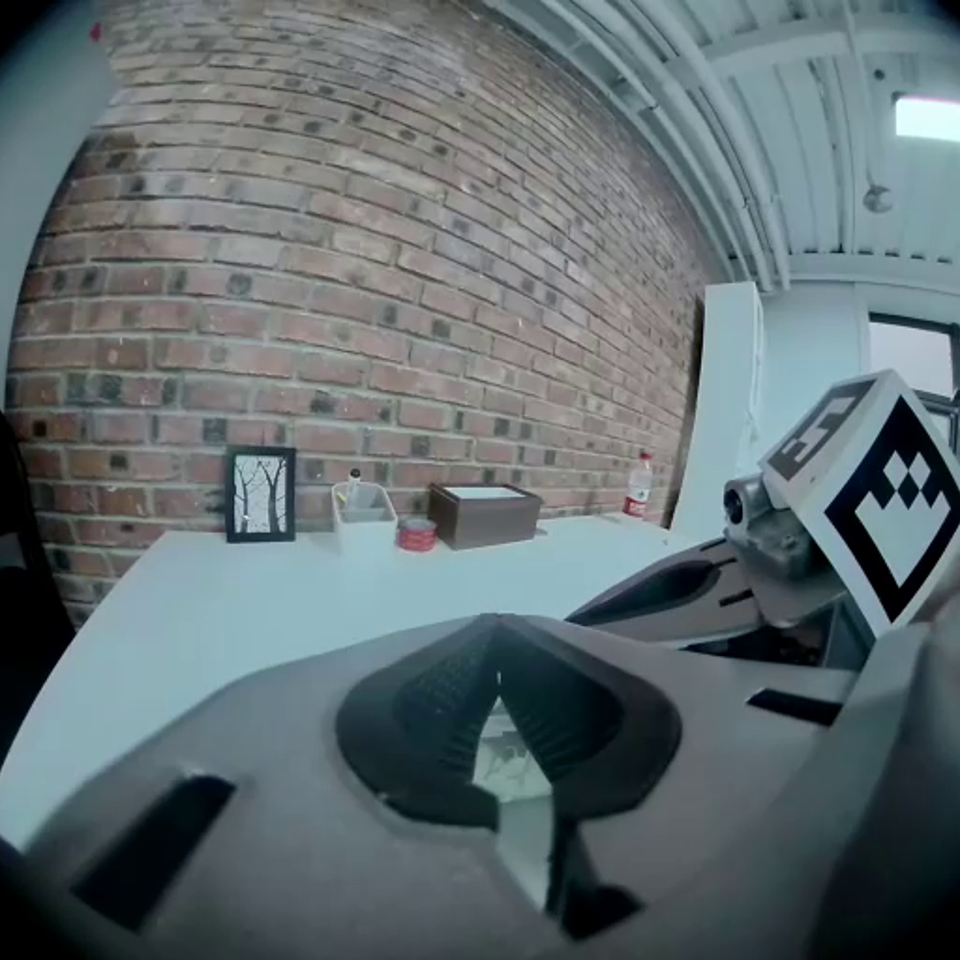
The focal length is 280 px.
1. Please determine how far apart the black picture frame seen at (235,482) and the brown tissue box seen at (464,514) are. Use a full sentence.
Going straight from the black picture frame seen at (235,482) to the brown tissue box seen at (464,514) covers 377 mm.
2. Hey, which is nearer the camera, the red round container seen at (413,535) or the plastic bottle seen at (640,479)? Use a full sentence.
Of the red round container seen at (413,535) and the plastic bottle seen at (640,479), the camera is closer to the red round container.
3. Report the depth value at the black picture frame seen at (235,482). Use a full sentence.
Judging by eye, the black picture frame seen at (235,482) is 344 mm from the camera.
